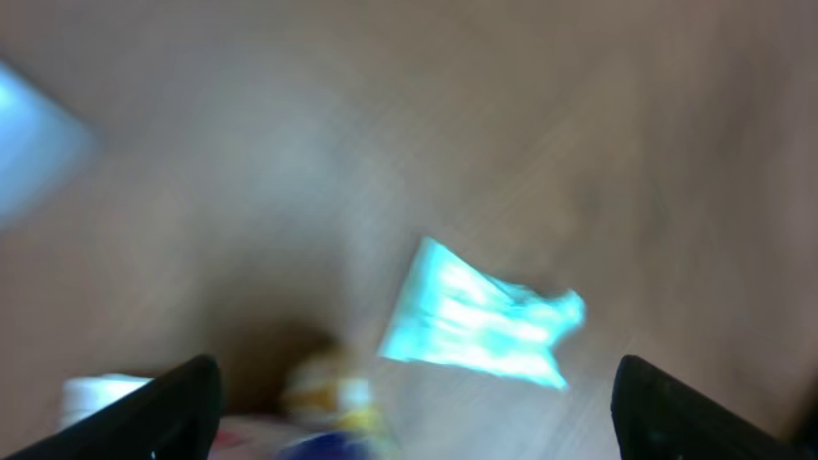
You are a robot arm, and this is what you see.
[request] In this image, how far are the gripper's fingertips from the pale green packet seen at (476, 323)?
[reply] 18.8 centimetres
